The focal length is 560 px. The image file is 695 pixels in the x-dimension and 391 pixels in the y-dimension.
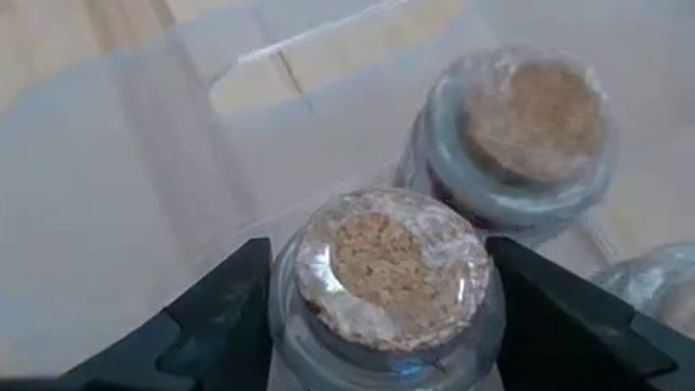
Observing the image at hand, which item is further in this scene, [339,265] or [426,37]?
[426,37]

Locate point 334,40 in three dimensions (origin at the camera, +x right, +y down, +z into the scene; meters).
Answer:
(-0.004, -0.050, 0.180)

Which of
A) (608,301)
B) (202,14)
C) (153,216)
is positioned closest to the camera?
(608,301)

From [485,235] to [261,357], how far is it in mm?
53

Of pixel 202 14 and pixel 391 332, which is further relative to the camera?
pixel 202 14

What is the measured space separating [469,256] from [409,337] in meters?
0.016

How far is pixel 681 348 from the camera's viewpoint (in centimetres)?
6.4

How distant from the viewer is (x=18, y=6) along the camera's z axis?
0.584 feet

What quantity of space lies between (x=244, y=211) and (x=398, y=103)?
5.7 centimetres

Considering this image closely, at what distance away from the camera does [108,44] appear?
0.175 meters

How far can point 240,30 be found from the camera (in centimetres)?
18.0

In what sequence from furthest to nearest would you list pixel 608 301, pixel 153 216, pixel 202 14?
pixel 202 14, pixel 153 216, pixel 608 301

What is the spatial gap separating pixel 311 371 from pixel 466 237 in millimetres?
30

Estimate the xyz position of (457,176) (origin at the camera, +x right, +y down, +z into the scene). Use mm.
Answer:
(19, -3, 97)

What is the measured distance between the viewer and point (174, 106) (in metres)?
0.170

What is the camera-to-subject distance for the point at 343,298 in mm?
79

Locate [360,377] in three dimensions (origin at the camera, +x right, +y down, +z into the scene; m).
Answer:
(0.002, 0.025, 0.079)

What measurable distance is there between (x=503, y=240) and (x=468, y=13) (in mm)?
112

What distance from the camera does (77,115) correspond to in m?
0.167

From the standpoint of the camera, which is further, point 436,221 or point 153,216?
point 153,216

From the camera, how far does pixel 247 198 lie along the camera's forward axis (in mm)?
162

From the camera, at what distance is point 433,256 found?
84mm

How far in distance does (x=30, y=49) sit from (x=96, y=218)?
6.2 centimetres
